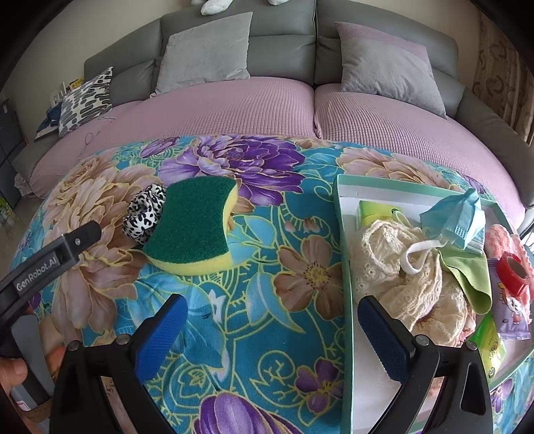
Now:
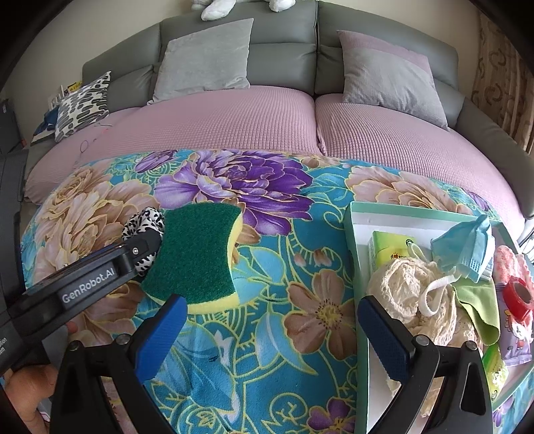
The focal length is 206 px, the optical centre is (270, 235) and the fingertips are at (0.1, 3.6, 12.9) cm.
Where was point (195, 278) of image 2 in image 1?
[192, 240]
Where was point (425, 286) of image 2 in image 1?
[408, 247]
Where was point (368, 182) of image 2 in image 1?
[359, 161]
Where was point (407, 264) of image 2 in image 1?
[389, 225]
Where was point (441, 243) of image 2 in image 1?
[429, 216]
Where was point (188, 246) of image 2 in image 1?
[187, 212]
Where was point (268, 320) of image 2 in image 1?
[259, 279]
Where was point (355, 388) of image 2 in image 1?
[343, 350]
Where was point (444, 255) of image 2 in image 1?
[432, 227]
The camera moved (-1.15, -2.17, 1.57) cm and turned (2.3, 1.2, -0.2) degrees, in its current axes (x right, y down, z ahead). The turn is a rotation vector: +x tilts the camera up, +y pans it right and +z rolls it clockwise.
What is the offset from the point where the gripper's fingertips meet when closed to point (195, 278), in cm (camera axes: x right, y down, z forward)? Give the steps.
In image 1: (192, 240)
Lens distortion: too large to triangulate
Depth by eye ≈ 13.5 cm
Right of the camera ≈ -5.3 cm
Down from the camera ≈ 3.0 cm
Offset = (right, down, depth) − fingertips = (-5.3, 3.0, 13.5) − (0.1, 3.6, 12.9) = (-5.4, -0.6, 0.6) cm
Between the fingers? no
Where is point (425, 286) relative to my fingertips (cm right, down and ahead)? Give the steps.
In image 1: (408, 247)
Lens distortion: too large to triangulate
Depth by eye ≈ 11.2 cm
Right of the camera ≈ 10.9 cm
Down from the camera ≈ 3.6 cm
Offset = (right, down, depth) − fingertips = (10.9, 3.6, 11.2) − (0.1, 3.6, 12.9) = (10.8, 0.0, -1.7) cm
Between the fingers? no
